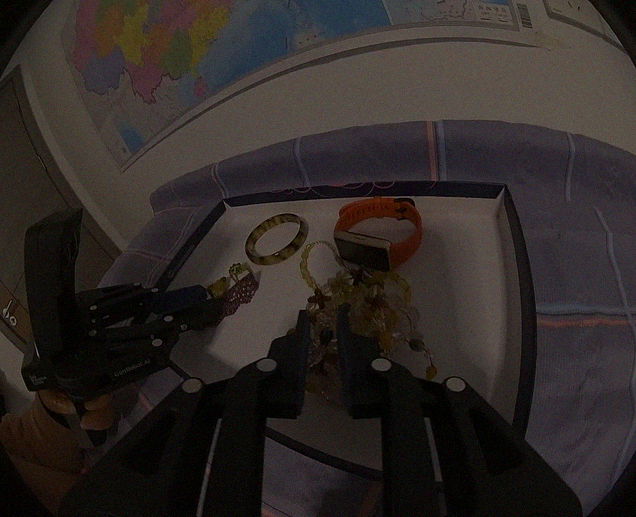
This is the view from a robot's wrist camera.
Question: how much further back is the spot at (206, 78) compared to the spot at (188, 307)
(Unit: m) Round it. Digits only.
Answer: 0.09

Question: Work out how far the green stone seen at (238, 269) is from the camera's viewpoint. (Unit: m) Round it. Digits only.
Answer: 0.22

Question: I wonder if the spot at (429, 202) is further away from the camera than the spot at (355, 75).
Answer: Nope.

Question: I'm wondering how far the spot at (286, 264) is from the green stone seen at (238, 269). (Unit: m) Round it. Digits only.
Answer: 0.05

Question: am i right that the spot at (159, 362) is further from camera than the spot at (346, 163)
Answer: Nope.

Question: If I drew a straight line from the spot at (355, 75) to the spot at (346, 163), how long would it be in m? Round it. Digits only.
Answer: 0.11

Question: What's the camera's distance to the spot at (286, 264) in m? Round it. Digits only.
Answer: 0.20

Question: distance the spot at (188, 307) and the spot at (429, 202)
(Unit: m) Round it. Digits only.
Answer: 0.21

